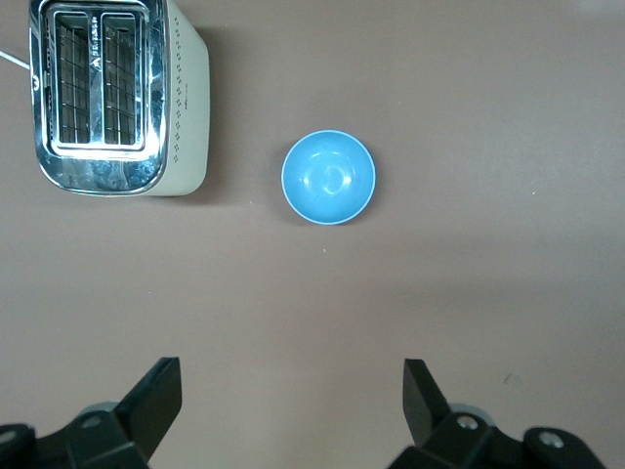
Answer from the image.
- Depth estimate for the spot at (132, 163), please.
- 427 millimetres
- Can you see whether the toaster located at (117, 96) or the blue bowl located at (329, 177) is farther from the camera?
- the blue bowl
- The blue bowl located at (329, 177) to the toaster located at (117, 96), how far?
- 298 millimetres
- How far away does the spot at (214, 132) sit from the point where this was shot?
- 599 millimetres
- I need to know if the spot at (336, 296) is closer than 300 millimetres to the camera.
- no
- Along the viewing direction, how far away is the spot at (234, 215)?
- 612 millimetres
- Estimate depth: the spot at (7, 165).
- 608 millimetres
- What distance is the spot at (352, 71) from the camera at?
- 585 millimetres
